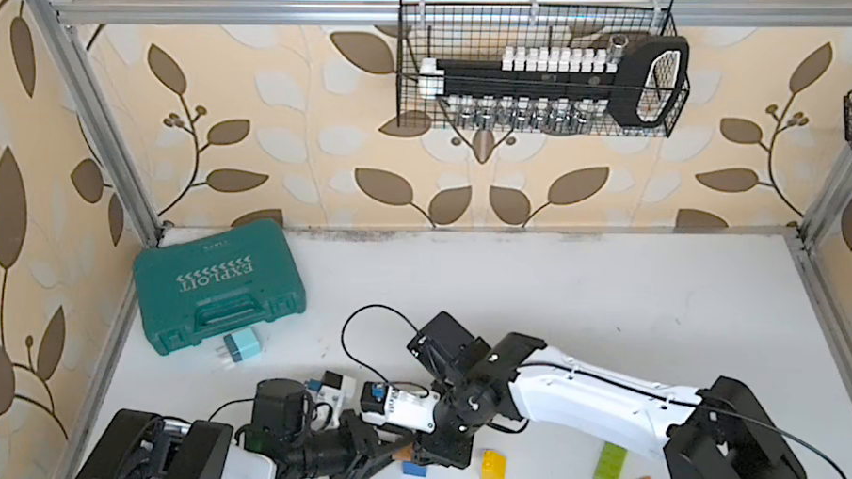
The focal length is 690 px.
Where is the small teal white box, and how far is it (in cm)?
(244, 344), 105.4 cm
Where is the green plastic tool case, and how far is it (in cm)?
(200, 290), 108.7 cm
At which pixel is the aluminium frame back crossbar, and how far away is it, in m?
(71, 7), 0.923 m
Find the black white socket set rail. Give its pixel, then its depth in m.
(641, 81), 0.848 m
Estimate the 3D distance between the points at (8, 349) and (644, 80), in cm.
86.1
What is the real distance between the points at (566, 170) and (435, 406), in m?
0.527
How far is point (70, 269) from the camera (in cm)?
102.6
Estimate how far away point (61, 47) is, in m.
0.962
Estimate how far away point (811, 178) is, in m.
1.173
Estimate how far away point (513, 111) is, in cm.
89.6
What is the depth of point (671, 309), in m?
1.122
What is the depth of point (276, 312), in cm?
108.8
